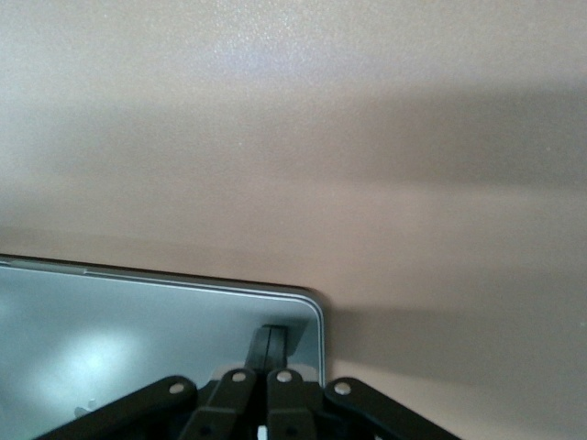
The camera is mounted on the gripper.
Question: Could you estimate how far the lid located at (165, 335) is from the camera? Answer in a sentence.
Answer: The depth is 183 mm.

Question: In the actual world, pixel (114, 138) is how far from the lid located at (165, 335)? Tell me briefly.
Answer: About 100 mm apart.

Question: Work out how far pixel (118, 102) is from the camera's viewpoint. Tell me briefly.
Answer: Estimated at 153 mm.

